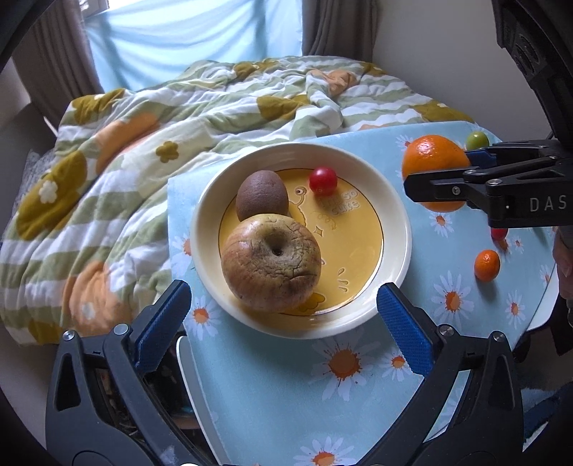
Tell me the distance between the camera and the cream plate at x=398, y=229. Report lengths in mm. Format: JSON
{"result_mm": 190}

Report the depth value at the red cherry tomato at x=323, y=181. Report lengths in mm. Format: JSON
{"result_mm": 219}

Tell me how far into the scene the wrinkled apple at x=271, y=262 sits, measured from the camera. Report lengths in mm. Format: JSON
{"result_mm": 132}

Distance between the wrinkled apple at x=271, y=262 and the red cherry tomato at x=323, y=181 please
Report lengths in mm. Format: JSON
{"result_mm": 118}

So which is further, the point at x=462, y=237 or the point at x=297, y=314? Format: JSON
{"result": "point at x=462, y=237"}

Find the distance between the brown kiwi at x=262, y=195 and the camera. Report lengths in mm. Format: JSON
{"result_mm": 192}

